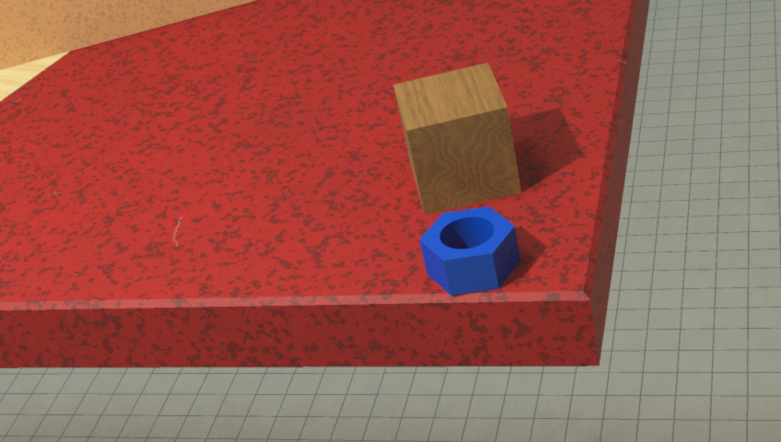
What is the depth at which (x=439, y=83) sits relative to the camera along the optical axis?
0.456 meters

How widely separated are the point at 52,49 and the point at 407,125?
247mm

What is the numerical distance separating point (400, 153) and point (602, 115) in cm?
7.4

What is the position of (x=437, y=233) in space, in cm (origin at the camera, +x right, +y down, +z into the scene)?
(1.4, 0.4, 41.7)

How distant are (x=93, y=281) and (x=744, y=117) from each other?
1.591m

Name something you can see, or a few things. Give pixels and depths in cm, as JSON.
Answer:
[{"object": "block", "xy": [458, 138], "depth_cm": 43.8}]

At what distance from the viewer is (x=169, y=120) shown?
1.789 feet

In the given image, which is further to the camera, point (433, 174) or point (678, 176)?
point (678, 176)

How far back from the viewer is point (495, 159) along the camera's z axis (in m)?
0.444

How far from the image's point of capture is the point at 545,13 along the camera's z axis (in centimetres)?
56.0

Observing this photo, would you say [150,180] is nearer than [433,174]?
No

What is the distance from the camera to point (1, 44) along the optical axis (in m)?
0.612

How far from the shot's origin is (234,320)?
43.7 cm

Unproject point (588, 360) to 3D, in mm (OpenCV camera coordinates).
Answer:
(61, 43, 414)

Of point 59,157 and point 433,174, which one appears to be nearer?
point 433,174

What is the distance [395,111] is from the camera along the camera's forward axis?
51.5cm

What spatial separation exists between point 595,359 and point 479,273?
4.5 cm

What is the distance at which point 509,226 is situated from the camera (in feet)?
1.354
